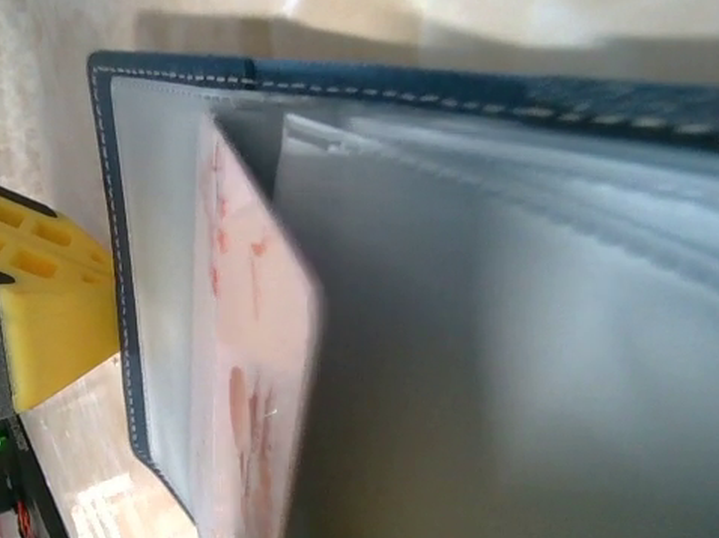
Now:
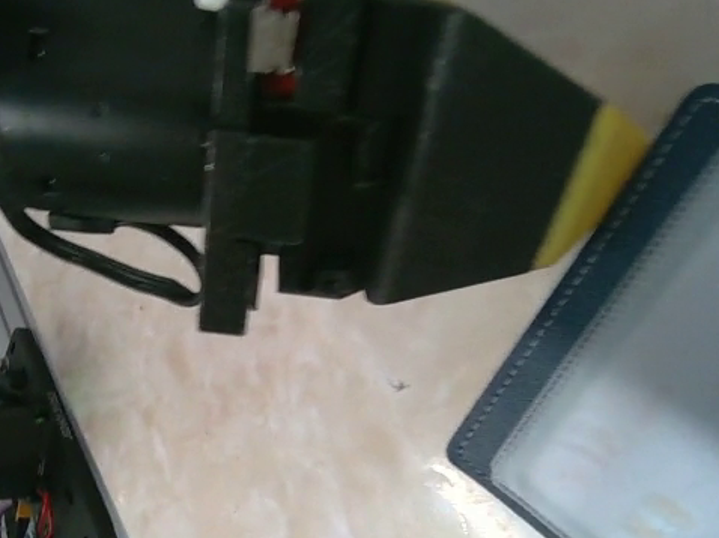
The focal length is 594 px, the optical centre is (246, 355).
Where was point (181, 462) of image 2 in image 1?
[65, 459]
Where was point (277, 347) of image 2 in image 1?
hidden
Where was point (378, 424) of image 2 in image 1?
[117, 401]
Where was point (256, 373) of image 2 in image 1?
hidden
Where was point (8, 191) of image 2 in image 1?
moved
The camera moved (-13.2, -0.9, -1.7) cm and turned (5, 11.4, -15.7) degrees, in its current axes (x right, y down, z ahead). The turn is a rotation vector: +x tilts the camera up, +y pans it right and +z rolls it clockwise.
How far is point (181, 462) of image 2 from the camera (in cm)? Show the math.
Match in image 1: (65, 459)
Lens distortion: small
With the camera's turn undone = (65, 459) rotated by (-5, -11.4, 15.7) degrees = (-110, 449)
Parallax in x = -110 - 181 = -291 px
Pixels from centre = -110 - 246 = -356 px
Depth = (focal length × move right - pixels from centre × move ahead) / parallax = (594 × (-13.2) - (-356) × (-1.7)) / (-291) = (-7840.8 - 605.2) / (-291) = -8446 / (-291) = 29.0 cm
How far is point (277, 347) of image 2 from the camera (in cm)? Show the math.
Match in image 1: hidden, so can't triangulate
Estimated depth ≈ 24.3 cm
